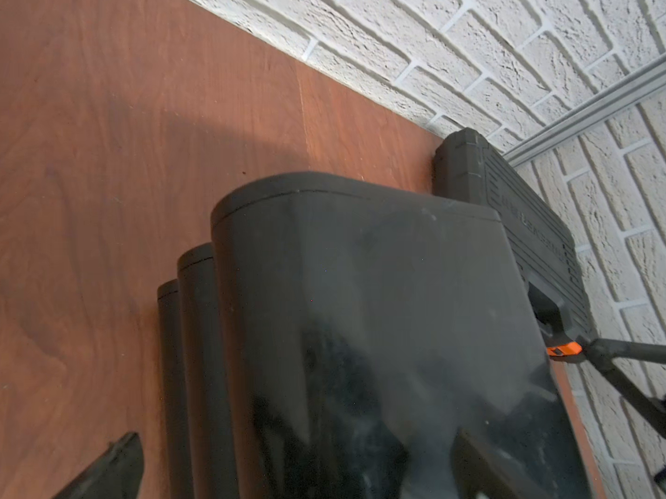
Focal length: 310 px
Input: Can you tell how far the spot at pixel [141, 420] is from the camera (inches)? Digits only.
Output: 7.8
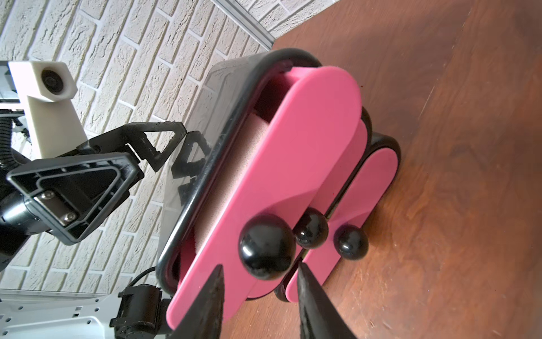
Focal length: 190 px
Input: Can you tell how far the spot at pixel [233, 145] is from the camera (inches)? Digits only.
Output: 4.6
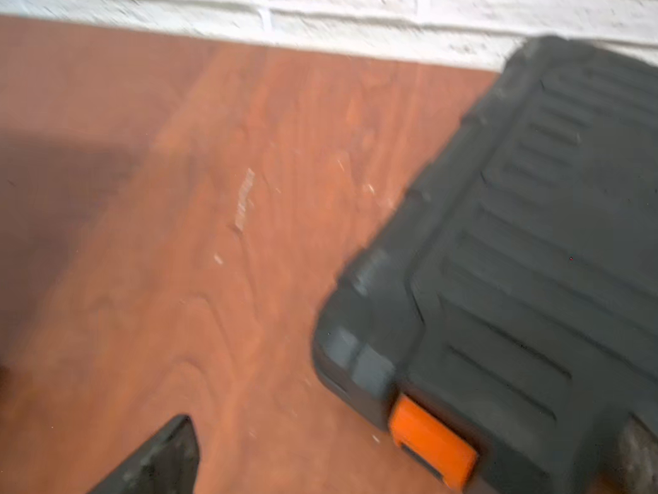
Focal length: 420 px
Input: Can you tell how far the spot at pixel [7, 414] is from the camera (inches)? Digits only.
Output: 11.3
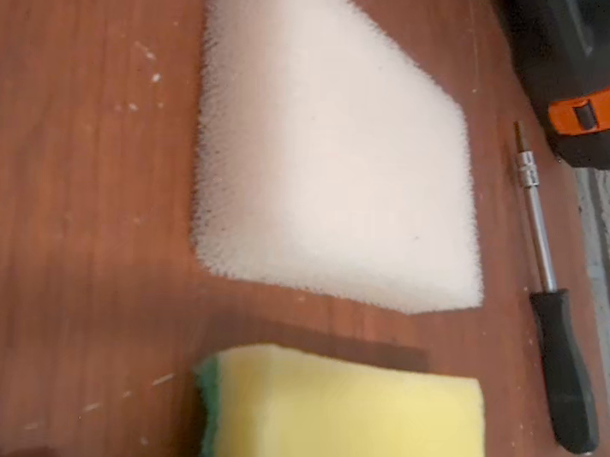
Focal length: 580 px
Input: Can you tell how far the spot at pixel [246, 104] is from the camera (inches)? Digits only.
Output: 5.0
